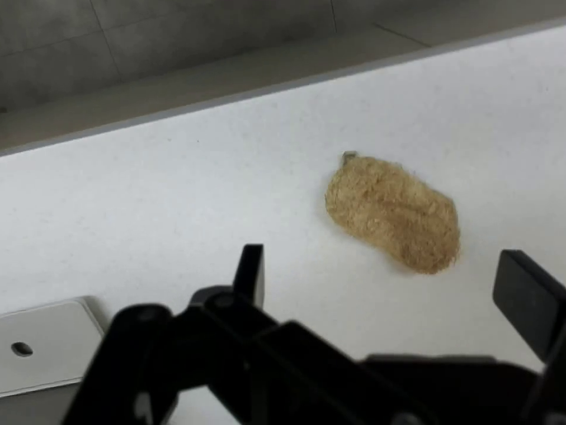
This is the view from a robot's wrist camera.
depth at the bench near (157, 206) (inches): 15
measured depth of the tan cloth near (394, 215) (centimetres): 37
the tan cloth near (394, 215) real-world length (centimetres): 13
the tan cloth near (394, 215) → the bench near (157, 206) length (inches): 8
